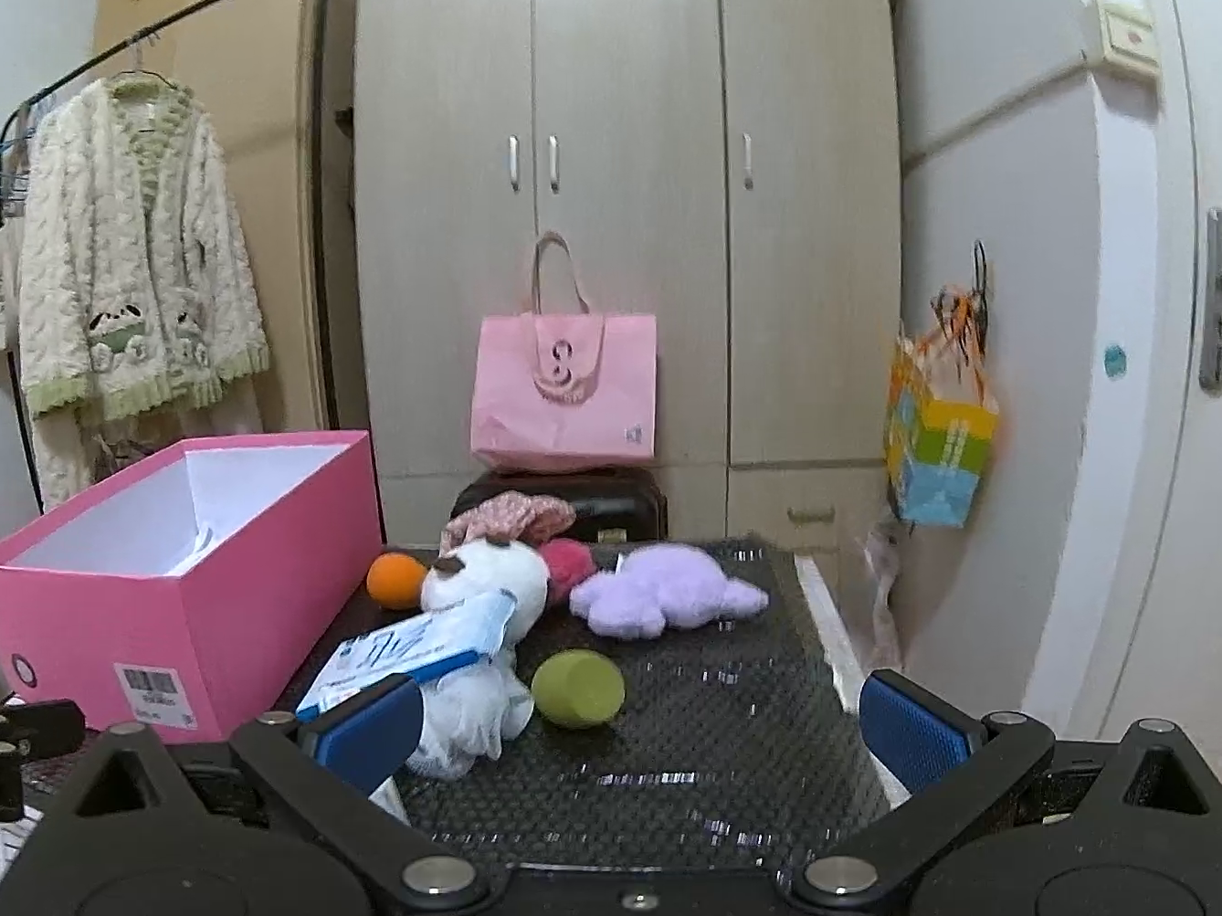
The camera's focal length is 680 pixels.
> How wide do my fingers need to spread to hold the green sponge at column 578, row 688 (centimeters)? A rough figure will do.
Approximately 5 cm.
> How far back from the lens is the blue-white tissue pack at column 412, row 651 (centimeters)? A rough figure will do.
Roughly 34 cm from the viewpoint.
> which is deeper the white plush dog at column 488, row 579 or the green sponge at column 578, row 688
the white plush dog
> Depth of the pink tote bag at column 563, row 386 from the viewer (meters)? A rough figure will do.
It's about 1.14 m away.
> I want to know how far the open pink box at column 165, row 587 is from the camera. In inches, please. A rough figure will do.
11 in, roughly.
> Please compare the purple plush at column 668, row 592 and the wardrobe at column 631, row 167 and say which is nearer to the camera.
The purple plush is closer to the camera.
